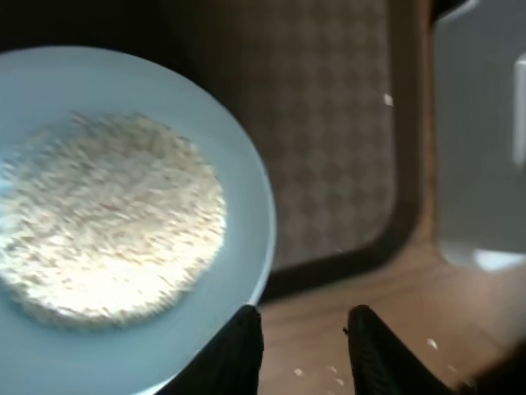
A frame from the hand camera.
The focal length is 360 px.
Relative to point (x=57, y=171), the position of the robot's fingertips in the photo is lower.
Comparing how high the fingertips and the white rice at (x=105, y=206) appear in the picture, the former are lower.
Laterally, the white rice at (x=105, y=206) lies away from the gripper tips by 86 mm to the left.
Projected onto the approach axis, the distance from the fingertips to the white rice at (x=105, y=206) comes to 68 mm.
